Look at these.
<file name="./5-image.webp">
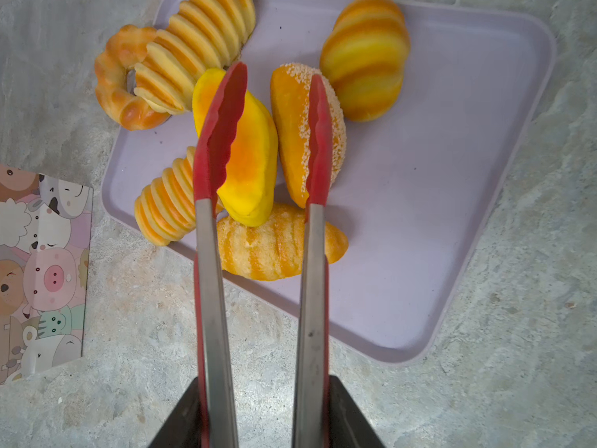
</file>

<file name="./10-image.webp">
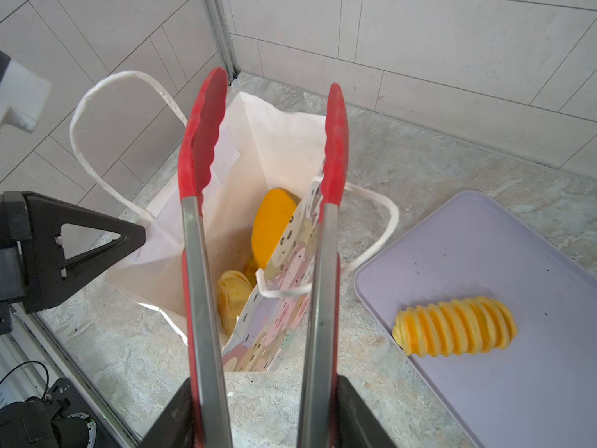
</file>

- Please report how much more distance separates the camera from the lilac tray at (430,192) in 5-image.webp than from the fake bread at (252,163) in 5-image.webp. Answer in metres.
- 0.043 m
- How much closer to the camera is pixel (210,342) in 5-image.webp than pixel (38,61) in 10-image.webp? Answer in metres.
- 0.302 m
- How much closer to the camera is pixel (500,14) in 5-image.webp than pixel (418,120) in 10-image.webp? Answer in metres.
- 0.358 m
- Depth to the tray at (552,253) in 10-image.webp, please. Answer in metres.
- 0.440 m
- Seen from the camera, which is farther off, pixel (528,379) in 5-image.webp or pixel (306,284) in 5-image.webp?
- Pixel (528,379) in 5-image.webp
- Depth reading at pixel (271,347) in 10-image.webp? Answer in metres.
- 0.292 m
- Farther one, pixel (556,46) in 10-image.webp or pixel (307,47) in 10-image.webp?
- Pixel (307,47) in 10-image.webp
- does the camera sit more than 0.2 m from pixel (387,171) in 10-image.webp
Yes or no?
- Yes
